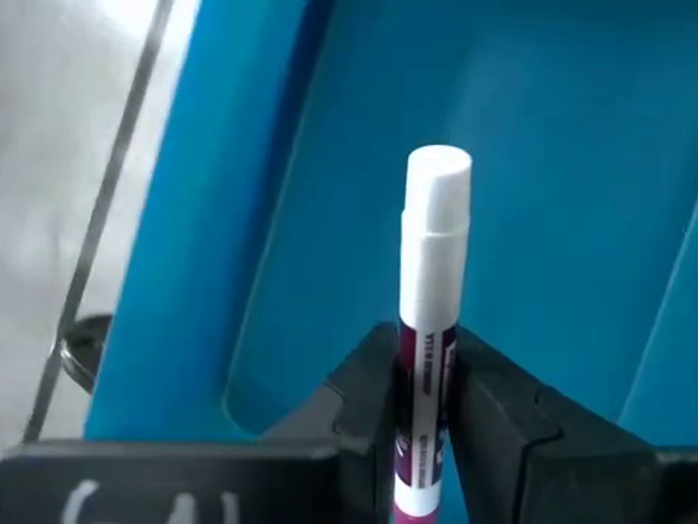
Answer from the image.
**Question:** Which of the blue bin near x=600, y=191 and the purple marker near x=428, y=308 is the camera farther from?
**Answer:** blue bin

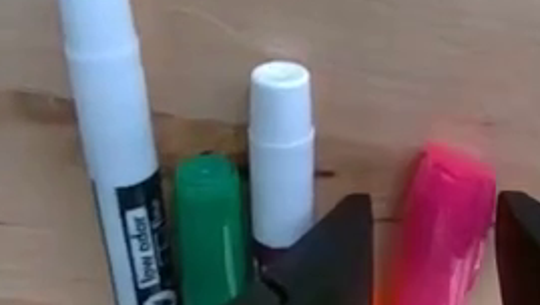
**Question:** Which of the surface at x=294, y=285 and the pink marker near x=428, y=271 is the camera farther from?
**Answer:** pink marker near x=428, y=271

